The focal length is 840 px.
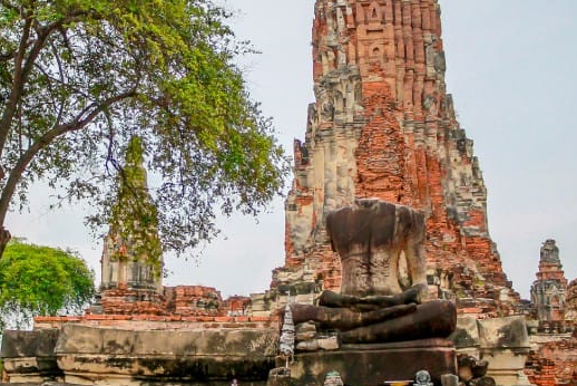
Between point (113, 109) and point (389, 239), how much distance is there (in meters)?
5.76

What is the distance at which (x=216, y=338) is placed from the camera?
7.19 meters

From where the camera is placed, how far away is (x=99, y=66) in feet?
36.6

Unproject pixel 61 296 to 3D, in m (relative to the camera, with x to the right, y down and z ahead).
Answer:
(-7.67, 3.49, 27.96)

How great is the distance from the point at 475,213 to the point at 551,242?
334 centimetres

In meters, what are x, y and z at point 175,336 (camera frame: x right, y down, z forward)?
(-0.97, 1.24, 7.20)

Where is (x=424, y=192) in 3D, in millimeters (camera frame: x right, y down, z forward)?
(5583, -24, 35151)

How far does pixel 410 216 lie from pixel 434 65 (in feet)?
103

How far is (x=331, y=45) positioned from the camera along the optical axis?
36486mm

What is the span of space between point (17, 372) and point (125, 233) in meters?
4.67

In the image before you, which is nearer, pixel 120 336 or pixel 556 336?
pixel 120 336

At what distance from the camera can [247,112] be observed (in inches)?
463

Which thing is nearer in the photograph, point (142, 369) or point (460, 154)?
point (142, 369)

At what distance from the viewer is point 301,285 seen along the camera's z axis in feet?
88.3

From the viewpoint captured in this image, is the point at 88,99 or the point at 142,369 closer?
the point at 142,369

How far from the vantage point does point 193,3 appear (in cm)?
1118

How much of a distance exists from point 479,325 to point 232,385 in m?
2.38

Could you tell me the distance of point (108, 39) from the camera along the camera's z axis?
10.2 metres

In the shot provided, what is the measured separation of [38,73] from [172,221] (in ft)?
9.21

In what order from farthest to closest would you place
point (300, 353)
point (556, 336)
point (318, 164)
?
point (318, 164)
point (556, 336)
point (300, 353)

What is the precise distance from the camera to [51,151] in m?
11.8

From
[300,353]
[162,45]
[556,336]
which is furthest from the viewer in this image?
[556,336]

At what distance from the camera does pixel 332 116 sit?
115ft
